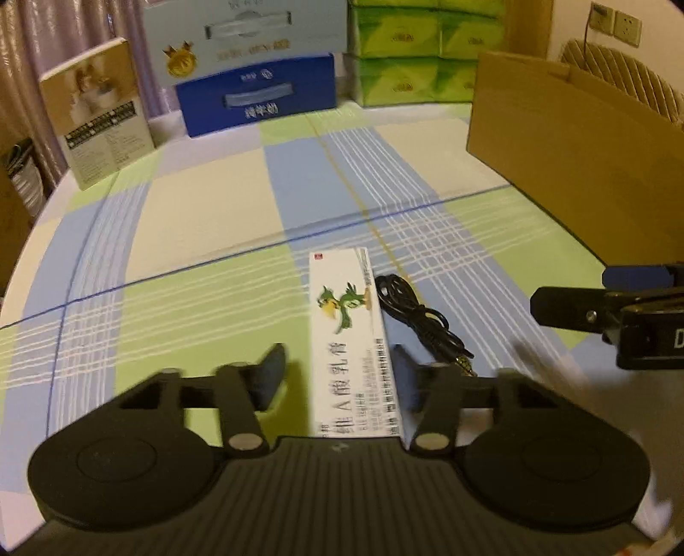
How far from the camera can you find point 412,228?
25.7cm

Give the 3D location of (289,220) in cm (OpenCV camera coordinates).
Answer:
(-4.3, -4.5, 26.7)

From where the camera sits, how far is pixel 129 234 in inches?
10.49

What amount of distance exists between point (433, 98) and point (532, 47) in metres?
0.61

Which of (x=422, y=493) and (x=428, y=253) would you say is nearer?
(x=422, y=493)

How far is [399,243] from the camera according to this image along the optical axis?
24.5 cm

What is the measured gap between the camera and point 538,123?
229 mm

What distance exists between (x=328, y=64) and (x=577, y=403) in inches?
18.68

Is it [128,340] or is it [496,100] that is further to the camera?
[496,100]

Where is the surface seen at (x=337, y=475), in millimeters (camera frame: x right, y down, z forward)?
(0, 38, 52)

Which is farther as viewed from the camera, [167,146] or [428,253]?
[167,146]

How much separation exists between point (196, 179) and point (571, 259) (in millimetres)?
388

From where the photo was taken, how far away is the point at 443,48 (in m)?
0.38

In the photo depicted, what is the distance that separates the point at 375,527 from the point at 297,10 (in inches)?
18.78

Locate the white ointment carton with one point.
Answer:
(348,323)

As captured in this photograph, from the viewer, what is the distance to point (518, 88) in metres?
0.23

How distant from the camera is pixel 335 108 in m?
0.44

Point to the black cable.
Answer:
[421,319]

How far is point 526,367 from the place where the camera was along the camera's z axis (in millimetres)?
167
